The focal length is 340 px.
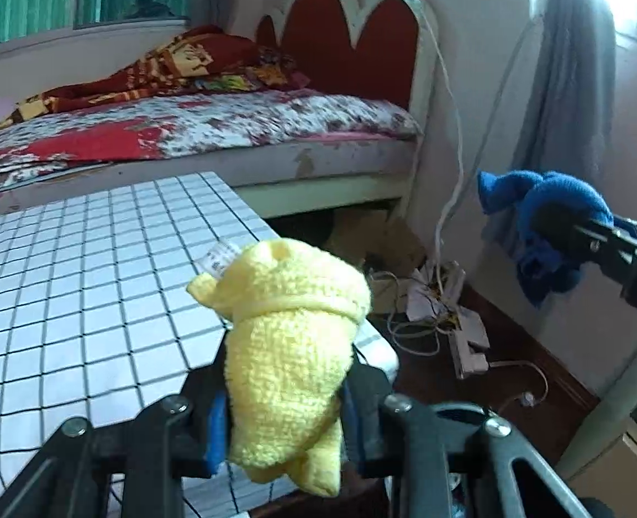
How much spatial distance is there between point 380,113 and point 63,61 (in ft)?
5.889

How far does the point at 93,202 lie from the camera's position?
1.608 ft

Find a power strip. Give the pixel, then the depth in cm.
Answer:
(466, 347), 82.4 cm

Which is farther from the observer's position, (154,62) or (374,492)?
(154,62)

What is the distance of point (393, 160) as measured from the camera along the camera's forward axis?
1016 millimetres

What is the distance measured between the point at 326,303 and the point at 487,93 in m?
0.996

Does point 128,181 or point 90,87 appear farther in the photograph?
point 90,87

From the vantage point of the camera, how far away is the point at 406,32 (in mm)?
917

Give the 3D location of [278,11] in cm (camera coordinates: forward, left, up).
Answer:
(152.4, 18.8, 139.4)

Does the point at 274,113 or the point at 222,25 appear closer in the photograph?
the point at 274,113

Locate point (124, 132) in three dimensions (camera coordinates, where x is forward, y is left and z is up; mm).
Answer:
(602, 412, 272)

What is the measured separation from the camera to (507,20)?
66.5 cm

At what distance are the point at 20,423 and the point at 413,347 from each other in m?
0.883

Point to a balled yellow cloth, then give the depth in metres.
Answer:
(289,347), 0.091 metres

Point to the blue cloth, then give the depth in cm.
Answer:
[562,194], 13.2 cm

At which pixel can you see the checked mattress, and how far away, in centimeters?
[19, 297], 27.7 centimeters

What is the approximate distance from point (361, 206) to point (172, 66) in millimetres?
1044

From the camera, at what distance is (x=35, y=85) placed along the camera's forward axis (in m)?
1.218

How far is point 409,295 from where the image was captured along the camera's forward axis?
3.334 feet

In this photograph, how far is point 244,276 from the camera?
0.108 meters

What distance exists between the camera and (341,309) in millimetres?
102
